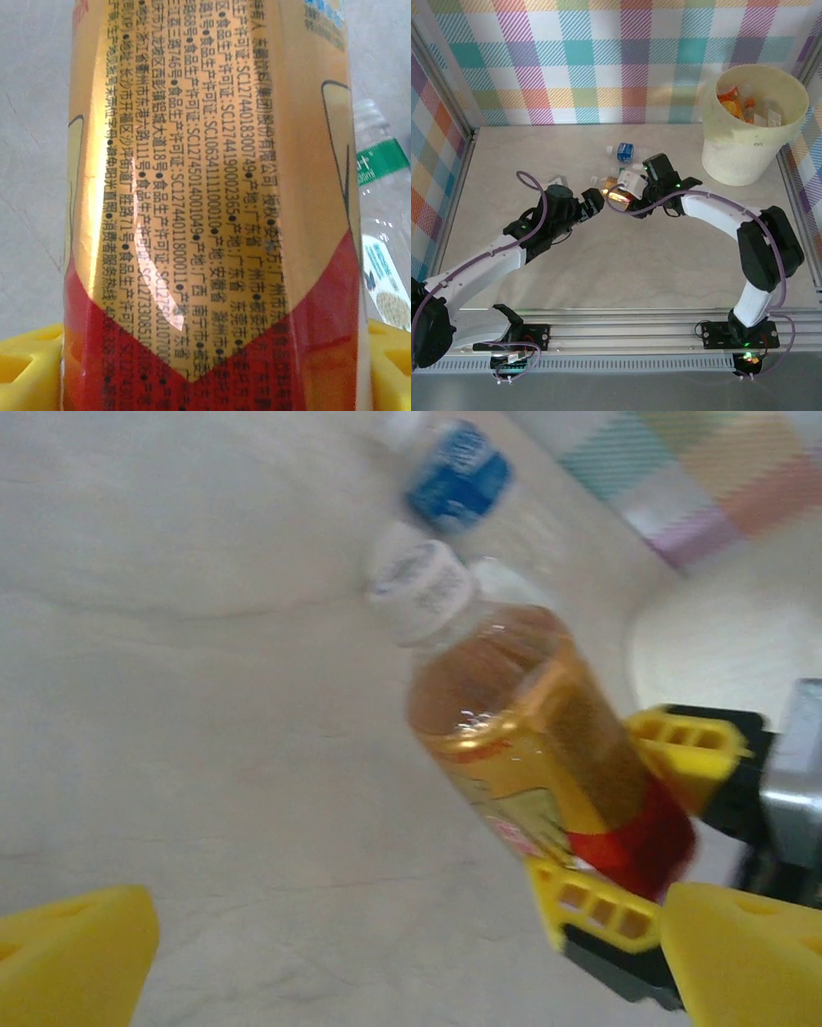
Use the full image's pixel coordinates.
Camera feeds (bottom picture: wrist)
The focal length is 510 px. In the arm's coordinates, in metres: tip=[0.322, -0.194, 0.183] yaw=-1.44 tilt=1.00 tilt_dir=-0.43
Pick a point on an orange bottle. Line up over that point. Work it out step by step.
Orange bottle: pixel (526, 720)
Spot straight below the gripper: (162, 905)
Error right in the picture ≈ 0.059 m
Error up in the picture ≈ 0.054 m
Picture right, in the arm's axes = (cos(yaw), sin(yaw)) = (cos(-1.44), sin(-1.44)) = (0.130, -0.991)
Picture up, in the arm's axes = (-sin(yaw), cos(yaw)) = (0.991, 0.130)
Move = error right * picture right + error up * picture up = 0.059 * (0.130, -0.991) + 0.054 * (0.991, 0.130) = (0.061, -0.051) m
Goal = tip + move = (0.322, -0.194) + (0.061, -0.051) = (0.383, -0.245) m
Length of the move = sqrt(0.061^2 + (-0.051)^2) = 0.080 m
Lined up before the move (within 0.02 m)? 0.080 >= 0.02, so no
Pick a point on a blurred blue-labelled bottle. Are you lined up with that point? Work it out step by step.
Blurred blue-labelled bottle: pixel (458, 477)
Spot straight below the gripper: (162, 905)
Error right in the picture ≈ 0.126 m
Error up in the picture ≈ 0.260 m
Picture right, in the arm's axes = (cos(yaw), sin(yaw)) = (cos(-1.44), sin(-1.44)) = (0.130, -0.991)
Picture up, in the arm's axes = (-sin(yaw), cos(yaw)) = (0.991, 0.130)
Move = error right * picture right + error up * picture up = 0.126 * (0.130, -0.991) + 0.260 * (0.991, 0.130) = (0.274, -0.091) m
Goal = tip + move = (0.322, -0.194) + (0.274, -0.091) = (0.596, -0.285) m
Length of the move = sqrt(0.274^2 + (-0.091)^2) = 0.289 m
Lined up (within 0.02 m)? 0.289 >= 0.02, so no
